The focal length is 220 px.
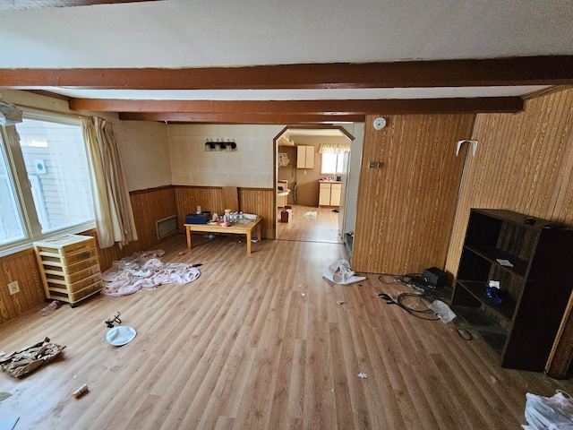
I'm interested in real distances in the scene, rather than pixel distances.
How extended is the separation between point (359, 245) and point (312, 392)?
6.86ft

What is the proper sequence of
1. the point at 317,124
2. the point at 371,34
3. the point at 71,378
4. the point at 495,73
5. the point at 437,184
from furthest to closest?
the point at 317,124
the point at 437,184
the point at 71,378
the point at 495,73
the point at 371,34

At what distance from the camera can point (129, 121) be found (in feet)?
12.0

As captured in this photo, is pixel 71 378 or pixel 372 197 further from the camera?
pixel 372 197

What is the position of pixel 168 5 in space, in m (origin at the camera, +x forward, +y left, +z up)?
(0.95, 0.50, 0.88)

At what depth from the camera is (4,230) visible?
7.33ft

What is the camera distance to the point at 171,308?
2.46 m

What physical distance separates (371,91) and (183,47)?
5.36ft

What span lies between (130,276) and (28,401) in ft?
5.46

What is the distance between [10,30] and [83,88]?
68 cm

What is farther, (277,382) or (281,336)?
(281,336)

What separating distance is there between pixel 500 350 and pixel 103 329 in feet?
11.7

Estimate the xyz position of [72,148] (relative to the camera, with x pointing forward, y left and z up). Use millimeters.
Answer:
(2934, 2798, 874)

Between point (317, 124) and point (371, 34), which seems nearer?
point (371, 34)

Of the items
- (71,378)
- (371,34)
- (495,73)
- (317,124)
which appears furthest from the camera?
(317,124)

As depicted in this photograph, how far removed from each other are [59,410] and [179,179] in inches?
157

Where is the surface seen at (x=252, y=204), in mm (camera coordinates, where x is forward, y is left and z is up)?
(4703, 724, 216)

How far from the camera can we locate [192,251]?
4074 mm

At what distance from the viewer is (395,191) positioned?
9.97 feet

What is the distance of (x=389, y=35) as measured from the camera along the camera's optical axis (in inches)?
44.9

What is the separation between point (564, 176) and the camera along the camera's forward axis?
5.52 feet

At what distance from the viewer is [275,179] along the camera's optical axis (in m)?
4.50

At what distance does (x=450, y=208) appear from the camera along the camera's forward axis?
9.79 feet
